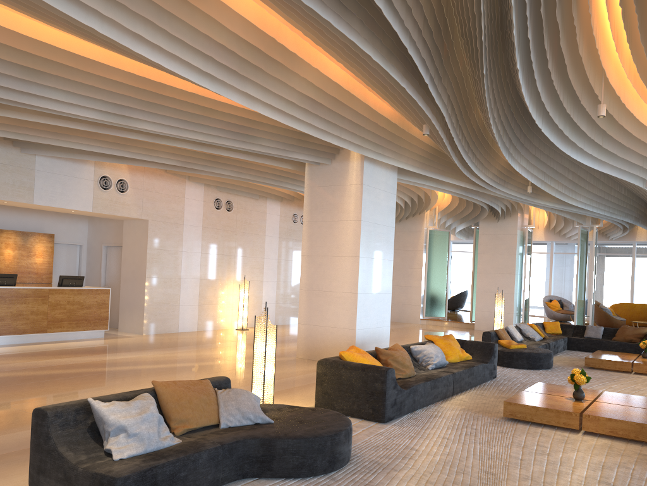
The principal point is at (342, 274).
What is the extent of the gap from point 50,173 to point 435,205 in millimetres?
12041

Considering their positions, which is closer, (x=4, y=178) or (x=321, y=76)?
(x=321, y=76)

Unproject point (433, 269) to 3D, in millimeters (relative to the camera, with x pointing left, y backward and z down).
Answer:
(-3194, -19838, -195)

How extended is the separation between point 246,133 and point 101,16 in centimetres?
396

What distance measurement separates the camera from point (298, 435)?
4147mm

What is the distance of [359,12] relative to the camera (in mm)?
4660

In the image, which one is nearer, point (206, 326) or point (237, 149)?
point (237, 149)

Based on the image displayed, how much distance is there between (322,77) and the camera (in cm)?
696

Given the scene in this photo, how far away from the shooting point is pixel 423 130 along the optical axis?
25.0 ft

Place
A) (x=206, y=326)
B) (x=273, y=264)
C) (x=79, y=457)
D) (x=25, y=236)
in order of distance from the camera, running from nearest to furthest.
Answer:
(x=79, y=457) → (x=25, y=236) → (x=206, y=326) → (x=273, y=264)

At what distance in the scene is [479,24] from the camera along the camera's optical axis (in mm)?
4936

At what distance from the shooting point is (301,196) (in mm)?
17345

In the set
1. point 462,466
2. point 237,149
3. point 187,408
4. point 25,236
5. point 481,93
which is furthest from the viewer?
point 25,236

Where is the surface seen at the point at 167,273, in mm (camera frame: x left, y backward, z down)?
(4114, -13161, -40)

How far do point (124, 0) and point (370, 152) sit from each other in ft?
16.8

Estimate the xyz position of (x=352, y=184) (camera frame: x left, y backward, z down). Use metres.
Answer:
(-0.16, -9.73, -1.58)

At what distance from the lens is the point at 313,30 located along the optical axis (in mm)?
5427

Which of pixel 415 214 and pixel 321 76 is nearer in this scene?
pixel 321 76

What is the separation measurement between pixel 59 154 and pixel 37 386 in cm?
531

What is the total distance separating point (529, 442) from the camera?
5.37 meters

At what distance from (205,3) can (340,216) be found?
5142 mm

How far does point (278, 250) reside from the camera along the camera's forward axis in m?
16.6

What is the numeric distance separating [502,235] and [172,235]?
10.3m
